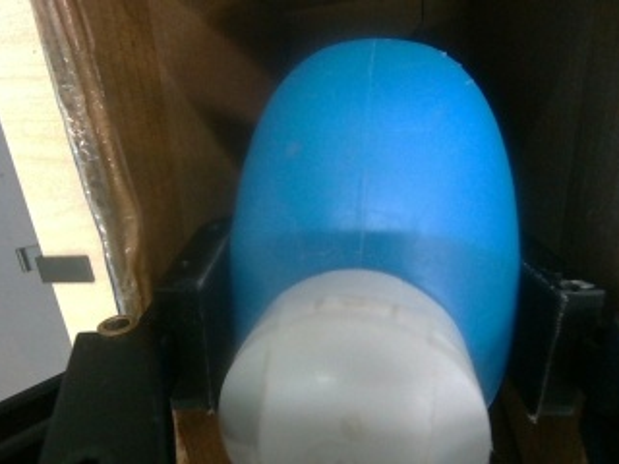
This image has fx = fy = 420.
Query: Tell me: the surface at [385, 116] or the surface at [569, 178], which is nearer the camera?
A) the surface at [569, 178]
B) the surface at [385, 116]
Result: B)
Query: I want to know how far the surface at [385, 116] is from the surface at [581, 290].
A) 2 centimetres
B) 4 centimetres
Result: B)
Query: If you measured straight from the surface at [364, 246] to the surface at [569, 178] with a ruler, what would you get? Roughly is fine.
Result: 6 centimetres.
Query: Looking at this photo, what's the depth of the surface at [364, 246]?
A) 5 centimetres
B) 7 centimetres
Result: B)
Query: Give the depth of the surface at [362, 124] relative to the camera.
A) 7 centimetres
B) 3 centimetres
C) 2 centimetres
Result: A)
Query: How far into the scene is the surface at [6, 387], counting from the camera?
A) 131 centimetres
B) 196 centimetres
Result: A)
